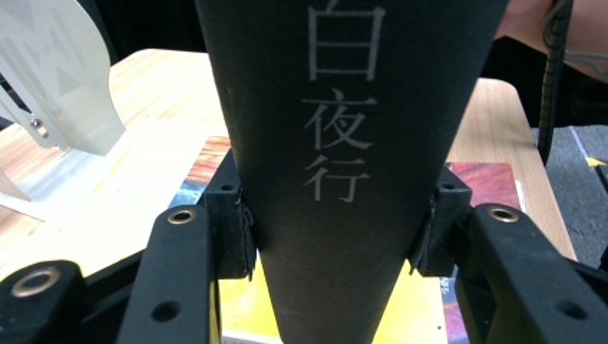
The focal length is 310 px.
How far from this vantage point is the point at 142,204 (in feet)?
0.62

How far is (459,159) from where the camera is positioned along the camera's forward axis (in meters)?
0.31

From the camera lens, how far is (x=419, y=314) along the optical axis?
15.1 cm

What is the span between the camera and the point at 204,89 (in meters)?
0.43

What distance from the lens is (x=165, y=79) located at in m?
0.46

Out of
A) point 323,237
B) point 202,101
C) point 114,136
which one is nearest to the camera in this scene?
point 323,237

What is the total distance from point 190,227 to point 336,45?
0.05 meters

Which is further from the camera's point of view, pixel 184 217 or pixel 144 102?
pixel 144 102

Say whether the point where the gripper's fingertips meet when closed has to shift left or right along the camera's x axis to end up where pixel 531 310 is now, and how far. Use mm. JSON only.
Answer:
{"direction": "right", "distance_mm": 25}

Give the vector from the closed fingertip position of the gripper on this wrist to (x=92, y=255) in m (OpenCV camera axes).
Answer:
(-0.123, 0.043, 0.053)

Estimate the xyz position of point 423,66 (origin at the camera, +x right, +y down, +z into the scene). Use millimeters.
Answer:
(17, -15, 43)

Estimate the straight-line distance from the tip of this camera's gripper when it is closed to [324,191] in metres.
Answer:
0.05

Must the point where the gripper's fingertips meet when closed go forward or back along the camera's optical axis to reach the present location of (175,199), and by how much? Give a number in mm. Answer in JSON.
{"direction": "forward", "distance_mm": 79}

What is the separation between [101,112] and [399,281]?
11.01 inches

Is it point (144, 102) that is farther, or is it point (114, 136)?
point (144, 102)

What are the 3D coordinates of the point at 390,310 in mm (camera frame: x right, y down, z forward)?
(43, 69, 154)

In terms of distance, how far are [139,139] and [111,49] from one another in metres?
1.25

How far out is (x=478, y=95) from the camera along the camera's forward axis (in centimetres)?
40.1

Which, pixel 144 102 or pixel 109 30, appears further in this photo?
pixel 109 30

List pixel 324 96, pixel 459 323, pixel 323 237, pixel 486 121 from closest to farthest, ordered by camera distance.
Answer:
pixel 324 96 < pixel 323 237 < pixel 459 323 < pixel 486 121

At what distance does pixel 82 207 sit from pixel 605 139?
1.96 meters

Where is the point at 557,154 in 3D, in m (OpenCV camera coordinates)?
(1.108, -0.080, 1.351)

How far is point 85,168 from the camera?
0.32m

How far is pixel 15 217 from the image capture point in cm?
27.3

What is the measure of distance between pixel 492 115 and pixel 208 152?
1.080 ft

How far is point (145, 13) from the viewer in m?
1.22

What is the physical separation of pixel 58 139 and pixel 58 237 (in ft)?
0.70
